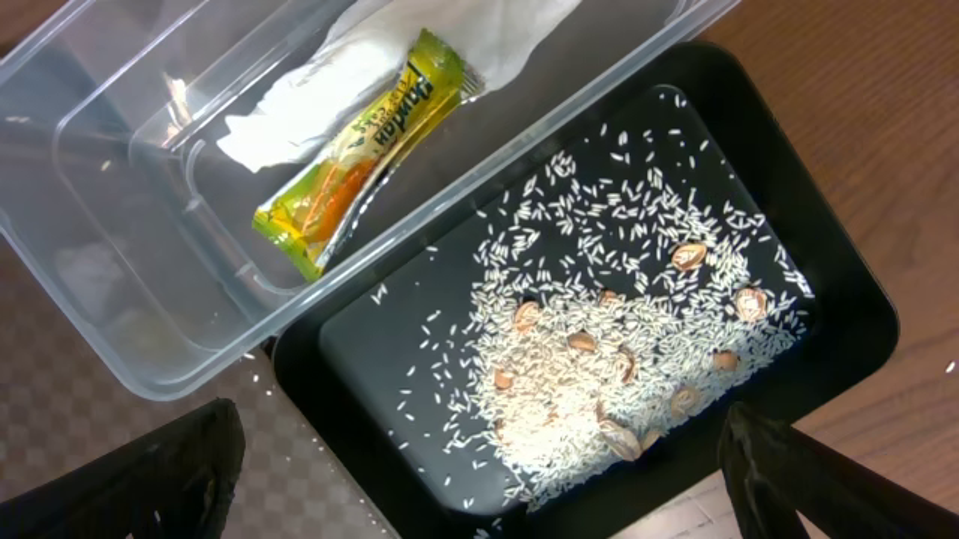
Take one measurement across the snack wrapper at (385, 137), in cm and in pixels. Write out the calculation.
Real size ≈ 13.3 cm
Endpoints: (282, 249), (459, 58)
Size in pixels = √((459 − 282)² + (249 − 58)²) = 260 px
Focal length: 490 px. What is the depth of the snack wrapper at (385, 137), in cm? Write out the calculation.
Depth = focal length × real size ÷ size in pixels = 490 × 13.3 ÷ 260 = 25.1 cm
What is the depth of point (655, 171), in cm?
26.4
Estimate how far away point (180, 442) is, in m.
0.082
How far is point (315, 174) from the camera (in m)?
0.242
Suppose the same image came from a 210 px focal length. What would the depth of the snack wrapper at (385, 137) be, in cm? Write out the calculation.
Depth = focal length × real size ÷ size in pixels = 210 × 13.3 ÷ 260 = 10.7 cm
